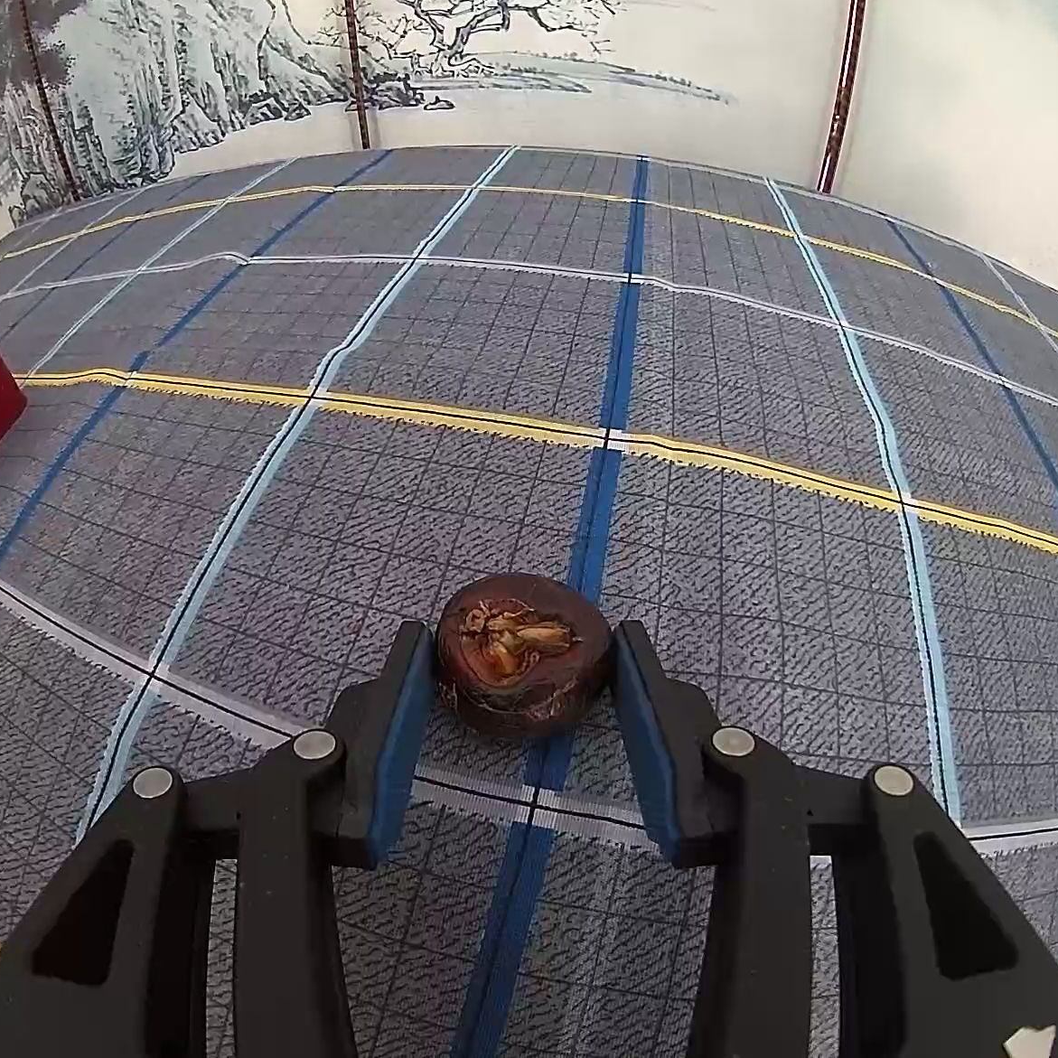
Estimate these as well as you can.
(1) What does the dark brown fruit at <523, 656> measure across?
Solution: A gripper closing on the dark brown fruit at <523, 656> needs an opening of about 34 mm.
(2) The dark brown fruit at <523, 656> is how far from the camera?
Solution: In camera coordinates, the dark brown fruit at <523, 656> has a depth of 105 mm.
